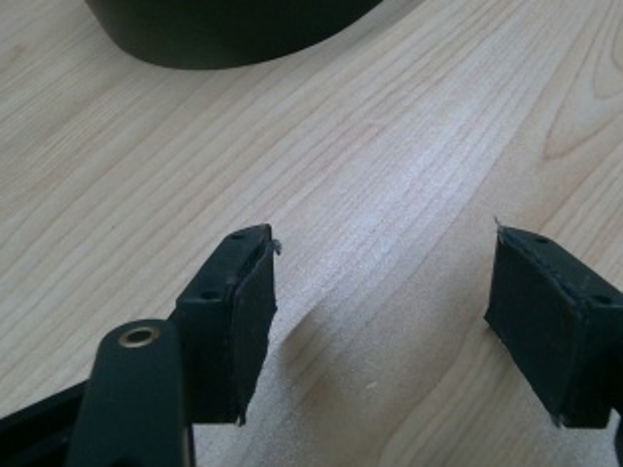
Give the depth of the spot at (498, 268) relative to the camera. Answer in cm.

The camera is 8.7 cm from the spot at (498, 268).

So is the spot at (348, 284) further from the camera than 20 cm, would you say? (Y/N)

N

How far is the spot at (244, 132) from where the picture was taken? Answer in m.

That's 0.155 m.

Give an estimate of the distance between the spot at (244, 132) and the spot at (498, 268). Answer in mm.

Close to 101 mm.

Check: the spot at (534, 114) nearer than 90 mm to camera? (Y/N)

N

